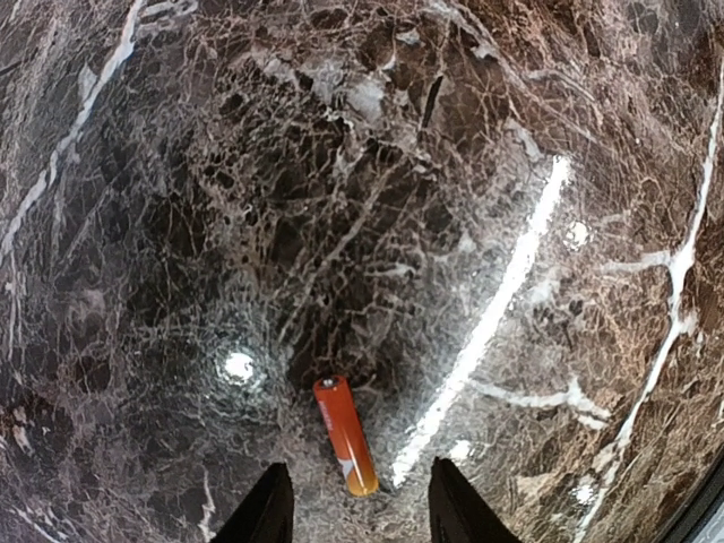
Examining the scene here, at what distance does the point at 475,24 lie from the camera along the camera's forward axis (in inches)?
3.93

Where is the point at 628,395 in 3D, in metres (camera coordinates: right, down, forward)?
(0.109, 0.048, 0.121)

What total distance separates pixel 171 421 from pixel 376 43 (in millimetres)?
140

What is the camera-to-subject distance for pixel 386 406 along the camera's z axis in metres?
0.119

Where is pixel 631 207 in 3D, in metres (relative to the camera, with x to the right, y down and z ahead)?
(0.097, -0.023, 0.110)

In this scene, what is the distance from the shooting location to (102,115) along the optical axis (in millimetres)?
102

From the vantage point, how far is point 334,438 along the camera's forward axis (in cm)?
11.3

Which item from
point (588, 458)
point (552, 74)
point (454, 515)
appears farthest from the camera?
point (588, 458)

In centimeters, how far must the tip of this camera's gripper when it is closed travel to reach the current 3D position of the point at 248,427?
4.6

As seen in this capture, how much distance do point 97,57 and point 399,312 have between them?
0.438 ft

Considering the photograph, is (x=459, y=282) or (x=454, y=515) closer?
(x=454, y=515)

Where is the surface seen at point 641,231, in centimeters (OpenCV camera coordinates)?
(10.3, -1.5, 11.1)

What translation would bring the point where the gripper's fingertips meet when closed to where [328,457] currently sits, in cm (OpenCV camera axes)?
(-1.1, 0.9, 3.0)

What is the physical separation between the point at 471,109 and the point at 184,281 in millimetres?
101

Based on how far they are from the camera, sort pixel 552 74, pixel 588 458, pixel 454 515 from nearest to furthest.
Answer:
1. pixel 454 515
2. pixel 552 74
3. pixel 588 458

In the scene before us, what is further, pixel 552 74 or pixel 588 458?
pixel 588 458

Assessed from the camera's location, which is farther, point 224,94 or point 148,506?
point 148,506

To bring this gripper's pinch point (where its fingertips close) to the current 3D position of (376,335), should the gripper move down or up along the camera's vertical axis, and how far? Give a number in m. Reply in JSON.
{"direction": "up", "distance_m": 0.035}

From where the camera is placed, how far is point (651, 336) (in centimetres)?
11.7

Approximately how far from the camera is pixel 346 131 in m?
0.105

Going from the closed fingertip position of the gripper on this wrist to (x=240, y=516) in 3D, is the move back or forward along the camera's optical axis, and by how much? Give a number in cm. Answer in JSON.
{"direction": "back", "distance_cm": 2.7}

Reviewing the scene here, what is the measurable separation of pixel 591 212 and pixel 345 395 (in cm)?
9.8

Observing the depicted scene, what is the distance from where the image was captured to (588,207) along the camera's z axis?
0.359 ft

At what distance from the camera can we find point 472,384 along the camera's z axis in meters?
0.118

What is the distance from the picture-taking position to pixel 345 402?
0.111 m

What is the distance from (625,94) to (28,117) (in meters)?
0.216
